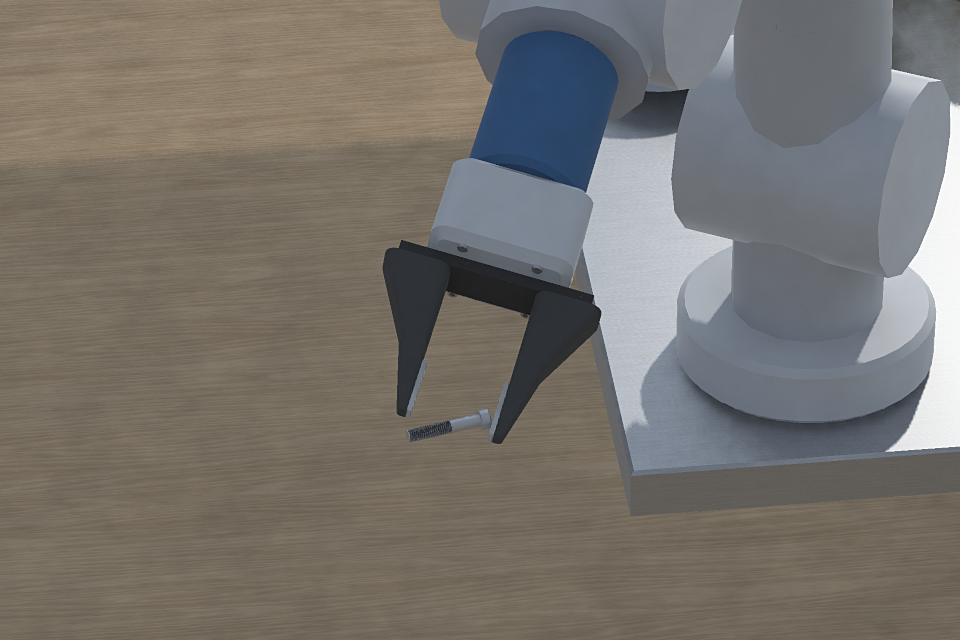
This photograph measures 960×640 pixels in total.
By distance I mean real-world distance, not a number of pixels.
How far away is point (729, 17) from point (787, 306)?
0.254m

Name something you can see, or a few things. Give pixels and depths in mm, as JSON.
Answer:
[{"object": "bolt", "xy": [451, 426], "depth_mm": 1640}]

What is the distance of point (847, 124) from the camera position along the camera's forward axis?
1.957 meters

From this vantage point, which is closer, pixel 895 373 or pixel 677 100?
pixel 895 373

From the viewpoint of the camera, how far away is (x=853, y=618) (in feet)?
9.939

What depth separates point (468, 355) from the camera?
3.342m

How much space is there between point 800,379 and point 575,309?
0.365m

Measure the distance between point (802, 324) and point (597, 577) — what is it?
1.073 meters

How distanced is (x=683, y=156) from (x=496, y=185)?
32.0 centimetres

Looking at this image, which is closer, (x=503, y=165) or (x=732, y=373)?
(x=503, y=165)

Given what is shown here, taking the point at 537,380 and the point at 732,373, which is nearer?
the point at 537,380

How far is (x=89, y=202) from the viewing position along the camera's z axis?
3559mm

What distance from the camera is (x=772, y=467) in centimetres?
200.5

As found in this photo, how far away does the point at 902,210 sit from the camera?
1.987m

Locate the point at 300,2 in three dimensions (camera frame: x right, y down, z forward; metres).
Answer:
(-0.182, -0.322, 3.868)

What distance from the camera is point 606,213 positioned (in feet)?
7.241

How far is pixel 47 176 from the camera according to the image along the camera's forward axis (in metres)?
3.599

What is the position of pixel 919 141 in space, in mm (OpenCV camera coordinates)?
(229, -93, 1985)
